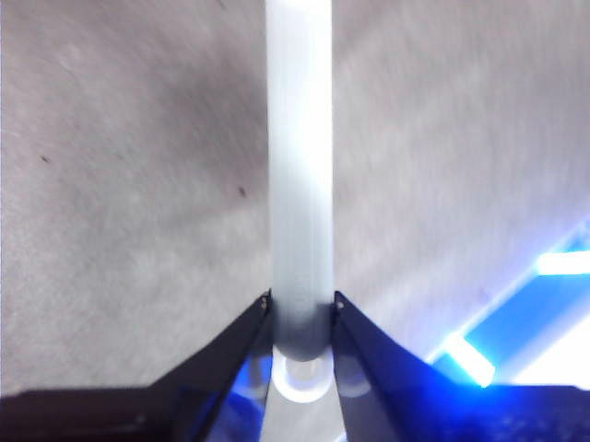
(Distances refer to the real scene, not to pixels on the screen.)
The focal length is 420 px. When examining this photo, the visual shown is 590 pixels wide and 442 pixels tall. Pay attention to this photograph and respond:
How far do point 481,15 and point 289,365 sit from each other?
9.57 inches

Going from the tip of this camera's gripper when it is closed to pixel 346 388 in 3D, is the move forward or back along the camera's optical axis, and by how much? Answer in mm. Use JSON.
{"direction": "back", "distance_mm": 26}

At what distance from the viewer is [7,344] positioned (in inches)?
10.09

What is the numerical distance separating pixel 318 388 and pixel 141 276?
0.167m

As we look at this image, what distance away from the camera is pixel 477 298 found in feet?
0.810

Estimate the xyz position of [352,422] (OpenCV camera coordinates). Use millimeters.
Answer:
(12, 49, 102)

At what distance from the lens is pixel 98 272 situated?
256mm

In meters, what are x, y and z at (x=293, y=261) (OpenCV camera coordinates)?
(-0.002, 0.011, 0.113)

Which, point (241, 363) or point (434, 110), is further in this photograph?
point (434, 110)

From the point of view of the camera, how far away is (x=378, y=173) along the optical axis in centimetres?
25.2

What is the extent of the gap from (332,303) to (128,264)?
0.177 metres

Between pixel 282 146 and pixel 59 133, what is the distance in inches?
8.48

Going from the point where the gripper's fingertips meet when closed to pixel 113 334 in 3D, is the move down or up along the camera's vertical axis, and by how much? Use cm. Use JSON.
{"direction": "down", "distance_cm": 4.1}

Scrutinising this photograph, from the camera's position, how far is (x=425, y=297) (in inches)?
9.74

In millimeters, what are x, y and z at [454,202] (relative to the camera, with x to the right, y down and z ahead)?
(90, -12, 250)

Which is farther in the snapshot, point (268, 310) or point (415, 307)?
point (415, 307)

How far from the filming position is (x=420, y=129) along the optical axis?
253mm

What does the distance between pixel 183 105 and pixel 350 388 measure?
213 mm

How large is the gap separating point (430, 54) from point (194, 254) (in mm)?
188

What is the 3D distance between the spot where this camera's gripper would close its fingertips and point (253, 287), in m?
0.123

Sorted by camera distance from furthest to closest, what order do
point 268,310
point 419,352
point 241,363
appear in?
point 419,352 → point 268,310 → point 241,363

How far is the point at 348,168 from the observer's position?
253mm

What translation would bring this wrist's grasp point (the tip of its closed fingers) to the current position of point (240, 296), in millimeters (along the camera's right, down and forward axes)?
(-37, 18, 118)

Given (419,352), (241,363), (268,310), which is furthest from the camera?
(419,352)

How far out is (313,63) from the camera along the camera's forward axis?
106mm

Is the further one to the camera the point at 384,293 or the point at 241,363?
the point at 384,293

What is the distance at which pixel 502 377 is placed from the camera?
24.4cm
